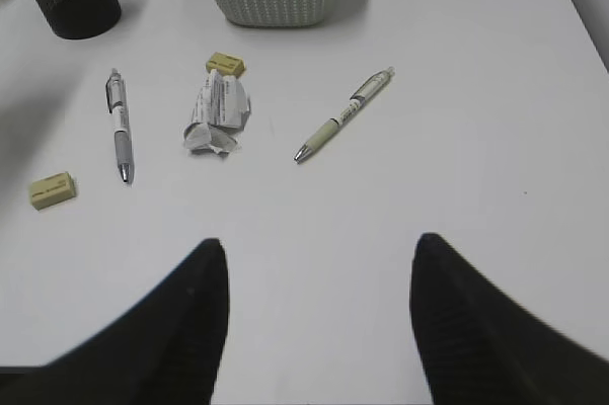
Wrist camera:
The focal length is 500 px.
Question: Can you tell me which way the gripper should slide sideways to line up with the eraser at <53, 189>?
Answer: left

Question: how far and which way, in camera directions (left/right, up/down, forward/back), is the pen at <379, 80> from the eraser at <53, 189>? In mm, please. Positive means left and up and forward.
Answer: (-274, +103, +72)

